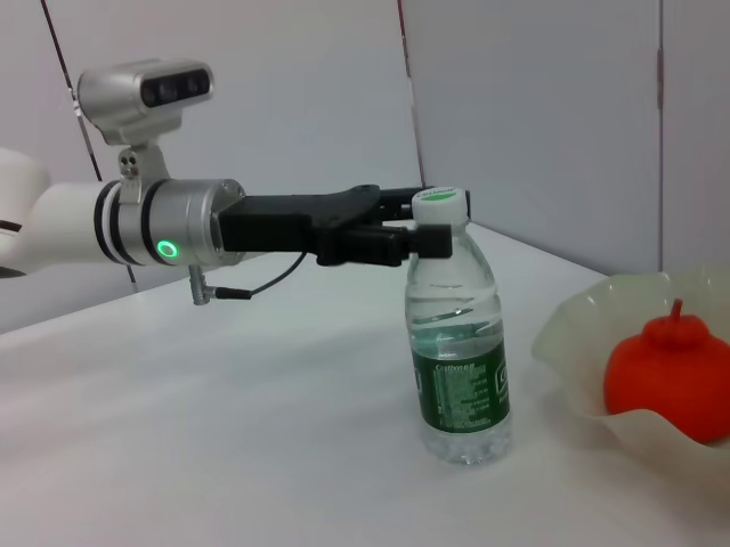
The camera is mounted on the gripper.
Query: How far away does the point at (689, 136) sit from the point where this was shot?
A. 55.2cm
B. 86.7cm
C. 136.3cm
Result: A.
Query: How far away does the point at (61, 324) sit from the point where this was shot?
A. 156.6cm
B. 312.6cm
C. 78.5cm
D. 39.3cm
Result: C.
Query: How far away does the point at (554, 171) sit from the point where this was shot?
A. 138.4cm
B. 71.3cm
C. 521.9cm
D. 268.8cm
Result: B.
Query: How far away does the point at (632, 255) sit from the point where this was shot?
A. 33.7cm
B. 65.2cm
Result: B.
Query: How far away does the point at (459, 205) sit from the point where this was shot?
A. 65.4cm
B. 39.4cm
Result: B.
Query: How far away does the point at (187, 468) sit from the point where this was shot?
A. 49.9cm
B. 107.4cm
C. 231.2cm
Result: A.
